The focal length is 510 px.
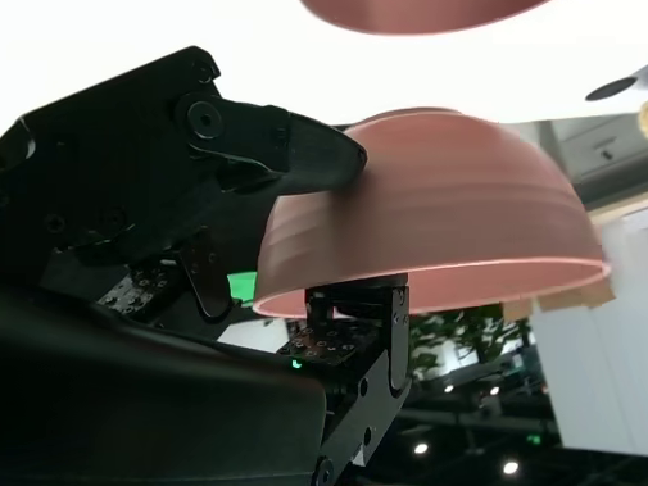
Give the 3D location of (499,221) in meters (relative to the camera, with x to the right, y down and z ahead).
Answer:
(0.047, -0.006, 0.134)

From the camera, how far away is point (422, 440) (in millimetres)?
5064

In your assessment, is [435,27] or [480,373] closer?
[435,27]

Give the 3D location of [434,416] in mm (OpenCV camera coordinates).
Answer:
(1168, 1834, 5301)

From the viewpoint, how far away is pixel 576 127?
1603 mm

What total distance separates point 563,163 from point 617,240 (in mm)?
385

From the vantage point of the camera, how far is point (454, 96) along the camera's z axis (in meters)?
0.57

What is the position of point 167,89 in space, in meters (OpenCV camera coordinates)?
(-0.028, -0.027, 0.090)

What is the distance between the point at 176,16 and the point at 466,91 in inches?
14.49

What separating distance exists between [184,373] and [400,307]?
0.296 feet

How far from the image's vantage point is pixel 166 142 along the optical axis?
0.09 meters

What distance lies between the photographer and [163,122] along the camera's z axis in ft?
0.29

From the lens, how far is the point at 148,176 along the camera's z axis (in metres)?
0.09

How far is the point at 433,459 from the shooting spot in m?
4.78

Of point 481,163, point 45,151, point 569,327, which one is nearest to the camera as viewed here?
point 45,151

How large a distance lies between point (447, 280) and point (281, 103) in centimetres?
28.0

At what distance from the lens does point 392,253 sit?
133mm

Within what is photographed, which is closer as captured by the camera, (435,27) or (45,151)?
(45,151)

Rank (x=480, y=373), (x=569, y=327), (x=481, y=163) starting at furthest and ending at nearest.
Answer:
(x=480, y=373), (x=569, y=327), (x=481, y=163)

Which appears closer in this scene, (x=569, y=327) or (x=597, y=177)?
(x=597, y=177)

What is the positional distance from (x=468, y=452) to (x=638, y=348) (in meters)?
3.30

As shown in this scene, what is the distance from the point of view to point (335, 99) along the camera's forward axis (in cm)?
48.9
